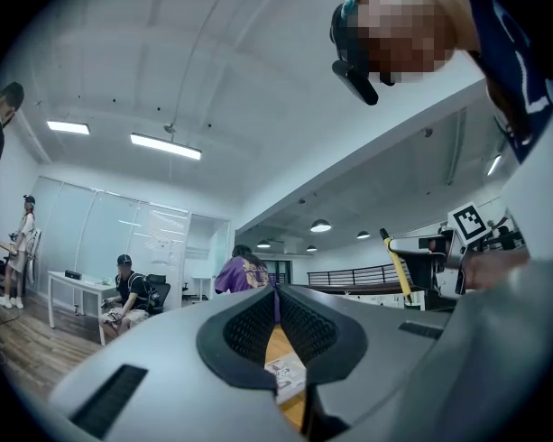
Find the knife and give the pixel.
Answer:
(398, 272)

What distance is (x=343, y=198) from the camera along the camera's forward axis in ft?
13.71

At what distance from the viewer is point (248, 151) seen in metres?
2.97

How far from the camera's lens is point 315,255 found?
8211 mm

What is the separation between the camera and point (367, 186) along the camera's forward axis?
3.58 meters

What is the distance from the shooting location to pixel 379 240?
17.920 feet

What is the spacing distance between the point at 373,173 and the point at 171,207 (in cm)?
505.7

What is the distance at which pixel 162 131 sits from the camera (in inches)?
78.95

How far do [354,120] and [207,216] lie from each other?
3.23 metres

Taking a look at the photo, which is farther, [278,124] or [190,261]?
[190,261]

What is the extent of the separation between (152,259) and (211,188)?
2.14 m

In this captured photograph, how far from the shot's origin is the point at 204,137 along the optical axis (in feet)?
8.14

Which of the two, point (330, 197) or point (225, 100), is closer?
point (225, 100)

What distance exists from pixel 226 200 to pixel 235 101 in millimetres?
2261

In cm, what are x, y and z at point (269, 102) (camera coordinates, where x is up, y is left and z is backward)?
(214.0, 13.1, -200.3)

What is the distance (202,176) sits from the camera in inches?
125.84

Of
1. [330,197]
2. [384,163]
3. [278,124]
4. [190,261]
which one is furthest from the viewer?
[330,197]

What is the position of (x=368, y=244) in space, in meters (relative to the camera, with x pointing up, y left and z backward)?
(-1.152, -4.473, -5.829)
